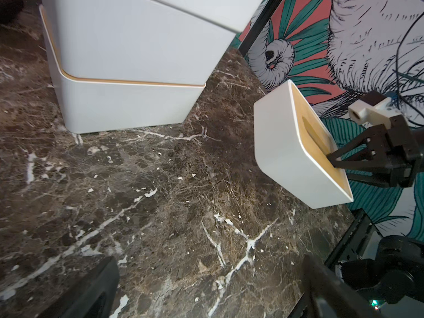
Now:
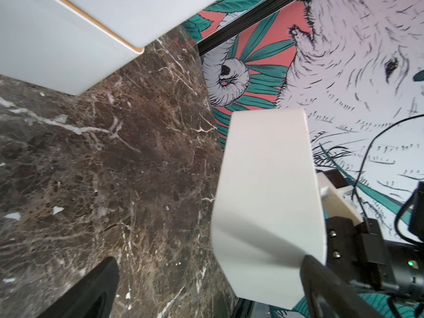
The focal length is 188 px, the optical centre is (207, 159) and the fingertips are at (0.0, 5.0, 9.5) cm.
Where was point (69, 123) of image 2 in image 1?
[184, 136]
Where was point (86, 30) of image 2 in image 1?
[179, 91]
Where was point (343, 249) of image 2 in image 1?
[378, 145]
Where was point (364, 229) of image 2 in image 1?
[393, 124]
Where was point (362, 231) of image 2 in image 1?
[390, 128]
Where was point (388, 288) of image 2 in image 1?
[413, 157]
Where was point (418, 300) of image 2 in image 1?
out of view
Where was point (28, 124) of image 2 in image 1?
[171, 141]
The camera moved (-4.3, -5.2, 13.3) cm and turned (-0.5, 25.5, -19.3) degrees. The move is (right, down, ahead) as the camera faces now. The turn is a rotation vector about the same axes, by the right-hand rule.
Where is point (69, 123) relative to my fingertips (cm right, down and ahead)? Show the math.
In image 1: (184, 136)
Lens distortion: small
Corrected for the turn = (184, 136) rotated by (0.5, -25.5, 19.3) degrees = (101, 107)
Parallax in x = 101 - 69 = 32 px
Pixels from centre = 101 - 207 = -106 px
Depth = (focal length × move right - pixels from centre × move ahead) / parallax = (188 × (-4.3) - (-106) × 13.3) / 32 = (-808.4 - (-1409.8)) / 32 = 601.4 / 32 = 18.8 cm
Right of the camera ≈ -13.8 cm
Down from the camera ≈ -3.4 cm
From the fingertips = (right, down, depth) - fingertips = (-13.8, -3.4, 18.8) - (0.0, 5.0, 9.5) = (-13.8, -8.4, 9.3) cm
Between the fingers? no
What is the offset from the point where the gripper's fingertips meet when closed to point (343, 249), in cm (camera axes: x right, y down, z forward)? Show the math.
In image 1: (378, 145)
Lens distortion: small
Corrected for the turn = (378, 145) rotated by (0.5, -25.5, 19.3) degrees = (261, 179)
Parallax in x = 261 - 343 = -82 px
Pixels from centre = 261 - 207 = 54 px
Depth = (focal length × move right - pixels from centre × move ahead) / parallax = (188 × (-4.3) - 54 × 13.3) / (-82) = (-808.4 - 718.2) / (-82) = -1526.6 / (-82) = 18.6 cm
Right of the camera ≈ 13.5 cm
Down from the camera ≈ 8.5 cm
From the fingertips = (right, down, depth) - fingertips = (13.5, 8.5, 18.6) - (0.0, 5.0, 9.5) = (13.5, 3.5, 9.1) cm
Between the fingers? no
